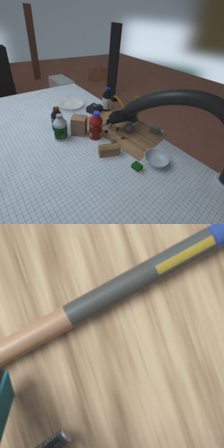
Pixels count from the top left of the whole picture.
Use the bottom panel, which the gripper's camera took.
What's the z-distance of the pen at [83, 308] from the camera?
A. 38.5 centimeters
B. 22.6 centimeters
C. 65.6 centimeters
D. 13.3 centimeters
D

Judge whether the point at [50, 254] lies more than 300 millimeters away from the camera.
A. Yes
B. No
B

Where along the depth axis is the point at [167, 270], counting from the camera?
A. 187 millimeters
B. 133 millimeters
B

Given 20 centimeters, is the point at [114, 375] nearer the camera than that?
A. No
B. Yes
B

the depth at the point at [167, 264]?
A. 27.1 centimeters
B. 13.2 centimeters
B

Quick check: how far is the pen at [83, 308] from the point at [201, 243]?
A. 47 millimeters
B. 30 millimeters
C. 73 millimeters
A

